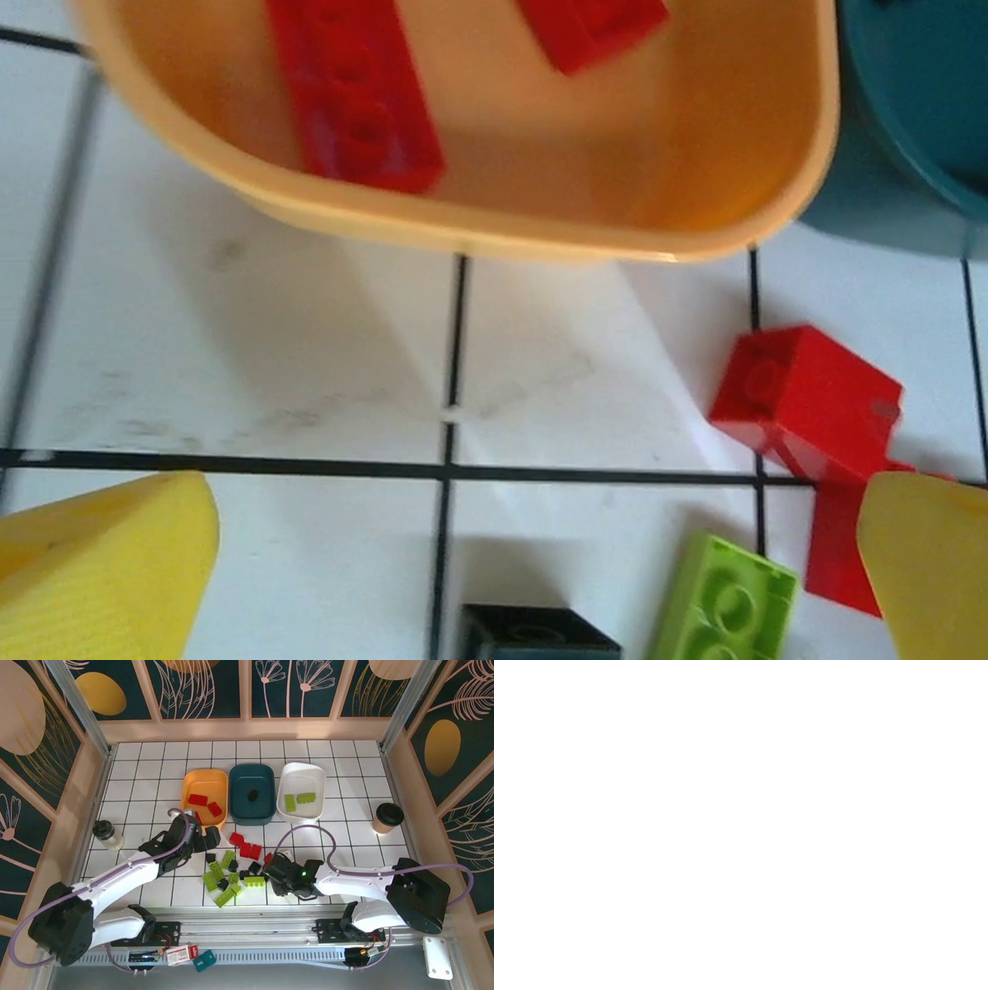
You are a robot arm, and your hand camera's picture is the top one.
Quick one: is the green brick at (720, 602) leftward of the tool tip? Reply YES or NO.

NO

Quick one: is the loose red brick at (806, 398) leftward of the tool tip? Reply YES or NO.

NO

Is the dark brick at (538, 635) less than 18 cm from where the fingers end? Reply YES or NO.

YES

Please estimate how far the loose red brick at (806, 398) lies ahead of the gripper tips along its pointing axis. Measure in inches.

It's 3 in.

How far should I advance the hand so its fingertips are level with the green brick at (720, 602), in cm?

Close to 5 cm.

